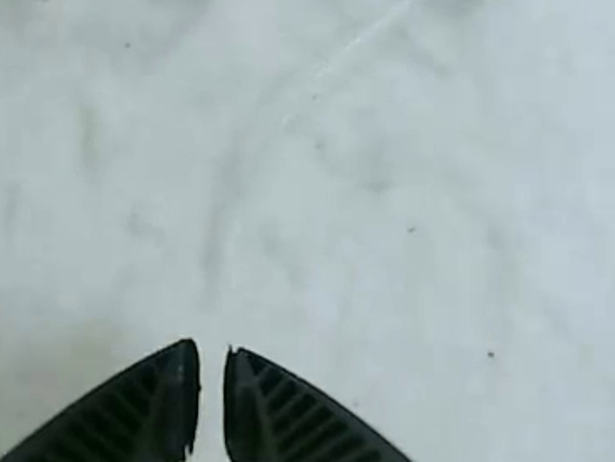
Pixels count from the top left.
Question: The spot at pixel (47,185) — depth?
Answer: Close to 190 mm.

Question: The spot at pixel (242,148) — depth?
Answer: Close to 200 mm.

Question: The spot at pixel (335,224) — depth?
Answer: Close to 197 mm.

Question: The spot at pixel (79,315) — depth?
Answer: Close to 182 mm.

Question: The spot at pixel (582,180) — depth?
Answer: Close to 209 mm.

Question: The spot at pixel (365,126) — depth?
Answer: Close to 206 mm.

